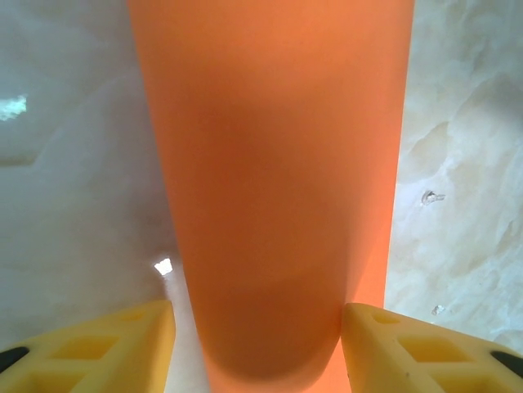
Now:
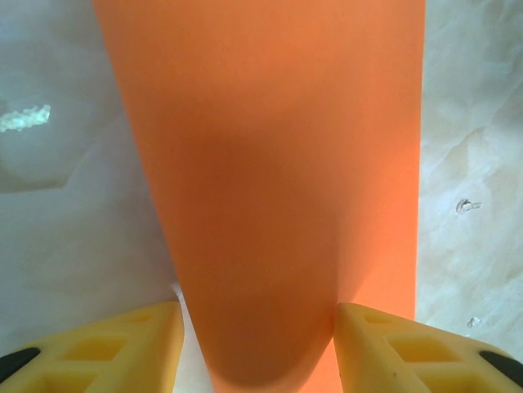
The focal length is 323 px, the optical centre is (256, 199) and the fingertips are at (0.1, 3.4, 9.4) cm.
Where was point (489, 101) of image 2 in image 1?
[453, 97]
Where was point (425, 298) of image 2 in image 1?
[392, 286]
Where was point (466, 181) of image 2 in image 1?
[431, 173]
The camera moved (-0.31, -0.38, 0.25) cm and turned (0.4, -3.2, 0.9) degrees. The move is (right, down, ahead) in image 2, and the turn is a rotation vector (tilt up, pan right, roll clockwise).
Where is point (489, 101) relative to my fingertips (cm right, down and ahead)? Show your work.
In image 1: (453, 97)
Lens distortion: small
Corrected for the turn = (453, 97) rotated by (-0.4, 3.2, -0.9) degrees = (476, 92)
Parallax in x = 476 - 489 = -13 px
Pixels from centre = 476 - 256 = 220 px
Depth = (focal length × move right - pixels from centre × move ahead) / parallax = (323 × (-0.31) - 220 × 0.25) / (-13) = (-100.13 - 55) / (-13) = -155.13 / (-13) = 11.9 cm
Right of the camera ≈ 8.8 cm
Down from the camera ≈ -3.6 cm
From the fingertips = (right, down, depth) - fingertips = (8.8, -3.6, 11.9) - (0.1, 3.4, 9.4) = (8.7, -7.0, 2.5) cm
Between the fingers? no
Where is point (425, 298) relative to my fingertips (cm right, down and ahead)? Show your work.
In image 1: (392, 286)
Lens distortion: small
Corrected for the turn = (392, 286) rotated by (-0.4, 3.2, -0.9) degrees = (415, 288)
Parallax in x = 415 - 425 = -10 px
Pixels from centre = 415 - 256 = 159 px
Depth = (focal length × move right - pixels from centre × move ahead) / parallax = (323 × (-0.31) - 159 × 0.25) / (-10) = (-100.13 - 39.75) / (-10) = -139.88 / (-10) = 14.0 cm
Right of the camera = (x - centre x) × depth / focal length = (425 - 256) × 14.0 / 323 = 7.3 cm
Down from the camera = (y - centre y) × depth / focal length = (298 - 199) × 14.0 / 323 = 4.3 cm
From the fingertips = (right, down, depth) - fingertips = (7.3, 4.3, 14.0) - (0.1, 3.4, 9.4) = (7.2, 0.9, 4.6) cm
Between the fingers? no
